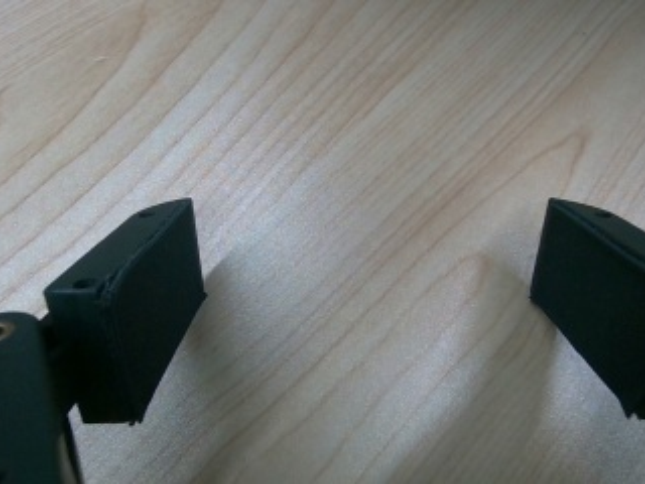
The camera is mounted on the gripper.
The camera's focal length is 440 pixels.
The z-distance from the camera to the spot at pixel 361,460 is 88 mm.
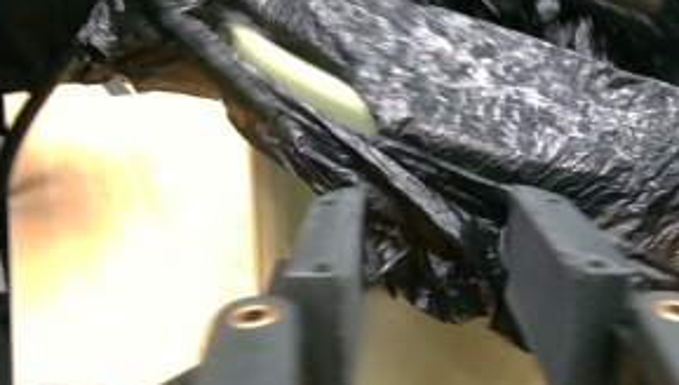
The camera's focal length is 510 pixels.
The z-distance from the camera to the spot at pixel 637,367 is 63 mm.
